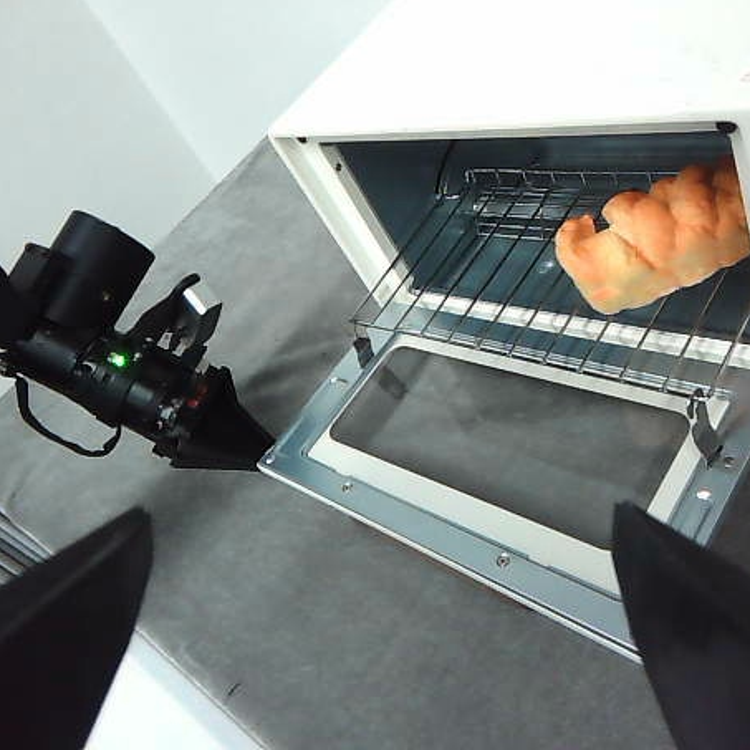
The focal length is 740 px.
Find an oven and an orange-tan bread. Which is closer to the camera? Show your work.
Oven: pixel (484, 426), depth ≈ 50.9 cm
Orange-tan bread: pixel (668, 237), depth ≈ 36.1 cm
Comparison: 36.1 < 50.9
Closer: orange-tan bread
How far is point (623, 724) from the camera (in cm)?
34.7
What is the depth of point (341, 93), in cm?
46.5
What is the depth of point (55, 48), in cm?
142.4
